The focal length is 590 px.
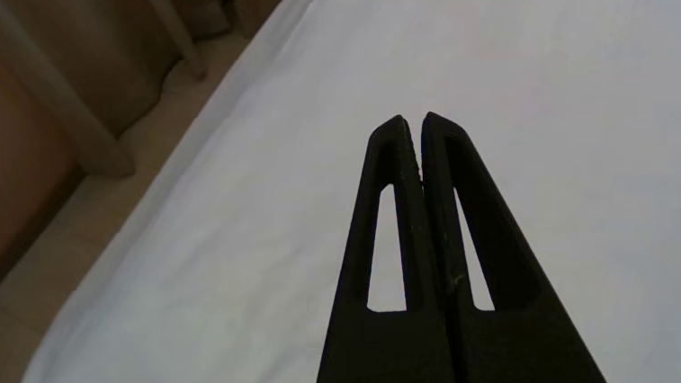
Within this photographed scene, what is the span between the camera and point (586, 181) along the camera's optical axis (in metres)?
0.442

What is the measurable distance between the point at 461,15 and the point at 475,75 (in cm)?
8.5

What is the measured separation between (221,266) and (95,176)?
111.9cm

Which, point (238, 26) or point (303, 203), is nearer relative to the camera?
point (303, 203)

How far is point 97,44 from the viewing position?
125.8 cm

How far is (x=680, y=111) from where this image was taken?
0.462 m

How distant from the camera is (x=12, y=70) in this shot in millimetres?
1128

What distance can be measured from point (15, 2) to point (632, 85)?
1.063 m

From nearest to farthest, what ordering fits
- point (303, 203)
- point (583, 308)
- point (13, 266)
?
1. point (583, 308)
2. point (303, 203)
3. point (13, 266)

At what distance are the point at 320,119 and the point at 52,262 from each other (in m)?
1.039

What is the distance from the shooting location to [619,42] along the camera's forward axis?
0.516m

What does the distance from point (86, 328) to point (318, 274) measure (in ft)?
0.604

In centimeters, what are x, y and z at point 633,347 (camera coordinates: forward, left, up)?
(36.7, -18.6, -9.9)

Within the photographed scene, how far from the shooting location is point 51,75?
1.150m

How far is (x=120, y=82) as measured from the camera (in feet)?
4.475

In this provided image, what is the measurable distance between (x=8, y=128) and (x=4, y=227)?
8.39 inches

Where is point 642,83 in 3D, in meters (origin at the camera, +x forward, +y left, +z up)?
(0.485, -0.260, 0.093)

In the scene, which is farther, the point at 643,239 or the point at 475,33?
the point at 475,33

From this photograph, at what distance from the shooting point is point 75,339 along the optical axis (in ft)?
1.502

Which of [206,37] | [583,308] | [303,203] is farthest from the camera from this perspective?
[206,37]

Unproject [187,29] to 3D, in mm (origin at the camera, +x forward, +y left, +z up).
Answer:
(1557, 405, 434)

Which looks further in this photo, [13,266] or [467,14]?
[13,266]

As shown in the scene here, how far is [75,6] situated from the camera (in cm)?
116.7
